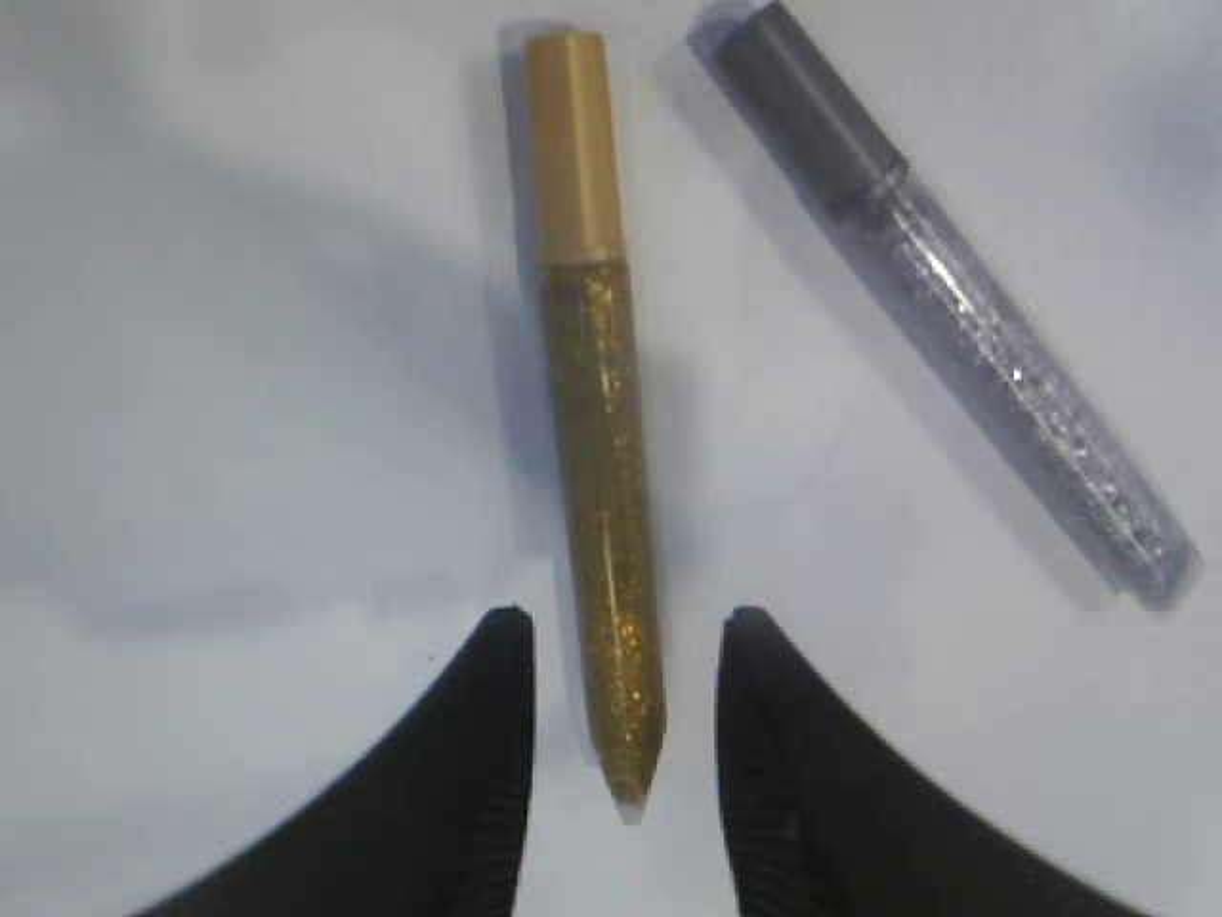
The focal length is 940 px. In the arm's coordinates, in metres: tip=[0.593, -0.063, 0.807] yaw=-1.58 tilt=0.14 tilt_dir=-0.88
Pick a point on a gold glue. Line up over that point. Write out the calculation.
Gold glue: pixel (596, 423)
Going straight down, the gripper lands at: (604, 562)
Offset right in the image ≈ -0.001 m
Offset up in the image ≈ 0.023 m
Image right, in the arm's axes = (cos(yaw), sin(yaw)) = (cos(-1.58), sin(-1.58)) = (-0.009, -1.000)
Image up, in the arm's axes = (-sin(yaw), cos(yaw)) = (1.000, -0.009)
Move = offset right · image right + offset up · image up = -0.001 · (-0.009, -1.000) + 0.023 · (1.000, -0.009) = (0.023, 0.001) m
Target = tip + move = (0.593, -0.063) + (0.023, 0.001) = (0.616, -0.062) m
Length of the move = √(0.023² + 0.001²) = 0.023 m
Already lined up (within 0.02 m)? 0.023 ≥ 0.02, so no
